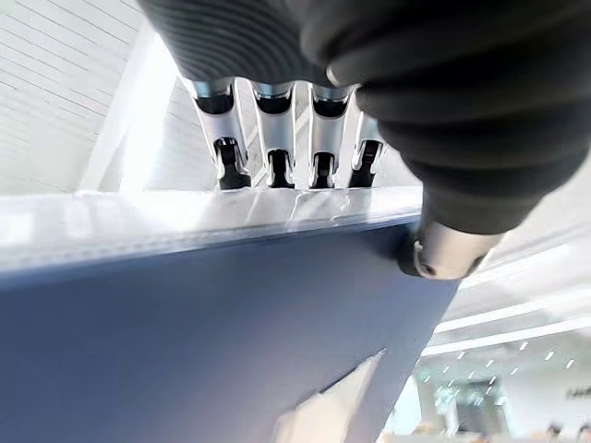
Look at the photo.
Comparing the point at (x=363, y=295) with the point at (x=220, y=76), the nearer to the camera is the point at (x=220, y=76).
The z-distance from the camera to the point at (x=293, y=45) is 0.070 m.
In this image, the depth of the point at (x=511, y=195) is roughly 0.062 m.
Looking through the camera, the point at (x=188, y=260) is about 0.063 m away.
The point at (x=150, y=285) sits 0.060 m from the camera.
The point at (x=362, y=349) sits 0.137 m from the camera.
